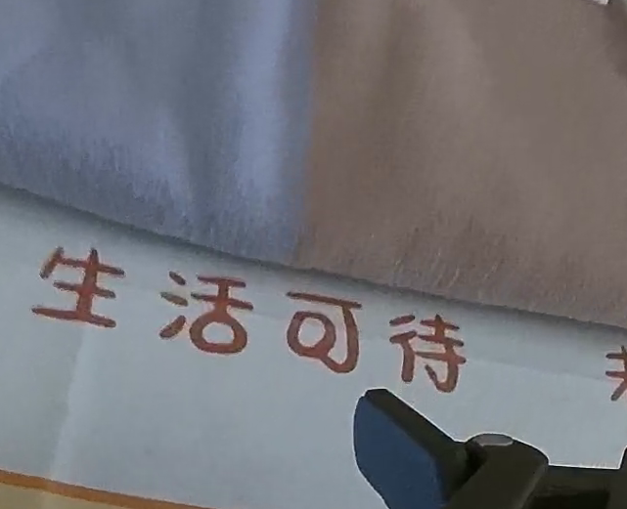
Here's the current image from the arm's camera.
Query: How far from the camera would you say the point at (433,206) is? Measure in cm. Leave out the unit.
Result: 22.5
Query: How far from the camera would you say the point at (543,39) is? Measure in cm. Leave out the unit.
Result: 31.1
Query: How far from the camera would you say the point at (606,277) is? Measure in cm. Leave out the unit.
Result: 23.8
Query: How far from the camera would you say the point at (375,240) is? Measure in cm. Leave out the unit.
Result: 21.9
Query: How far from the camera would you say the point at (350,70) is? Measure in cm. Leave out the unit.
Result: 24.9
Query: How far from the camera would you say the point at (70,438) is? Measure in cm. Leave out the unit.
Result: 17.3
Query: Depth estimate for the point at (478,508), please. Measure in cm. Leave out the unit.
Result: 8.5
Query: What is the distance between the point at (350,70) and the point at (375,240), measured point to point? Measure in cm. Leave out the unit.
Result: 6.7
